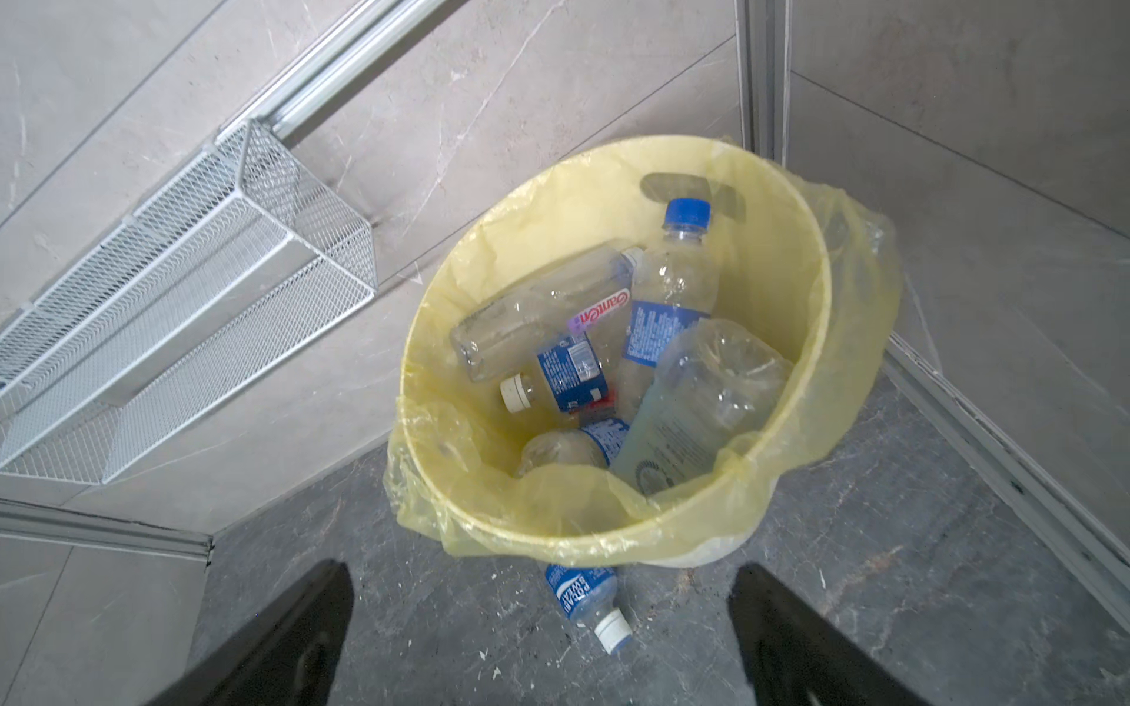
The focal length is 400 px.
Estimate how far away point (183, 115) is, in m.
0.339
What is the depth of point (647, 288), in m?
0.287
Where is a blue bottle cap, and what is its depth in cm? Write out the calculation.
Position in the image: (688, 212)
Opposite edges: (667, 209), (710, 215)
Size in the image = sqrt((710 - 667)^2 + (215 - 209)^2) = 43 px
Physical size ≈ 3.0 cm
Depth = focal length * physical size / size in the image = 400 * 3.0 / 43 = 27.9 cm
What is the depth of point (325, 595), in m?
0.077
